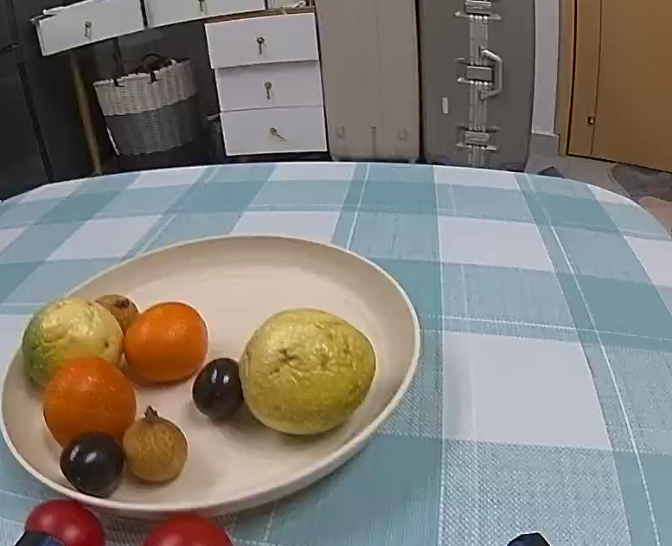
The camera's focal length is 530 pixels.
From the camera, how far is the surface at x=534, y=474?
[A] 30 cm
[B] 48 cm
[C] 19 cm
[D] 12 cm

[C] 19 cm

How much distance separates the camera from the surface at x=105, y=337?
[A] 13 cm
[B] 22 cm

[B] 22 cm

dist the surface at x=613, y=226 to the surface at x=481, y=465?
[A] 29 cm
[B] 17 cm

[A] 29 cm

Which of the surface at x=188, y=350 or the surface at x=366, y=507 is the shorter distance from the camera?
[A] the surface at x=188, y=350
[B] the surface at x=366, y=507

[B] the surface at x=366, y=507

Which of these two is further from the camera: the surface at x=22, y=53, the surface at x=481, y=465?
[A] the surface at x=22, y=53
[B] the surface at x=481, y=465

[A] the surface at x=22, y=53

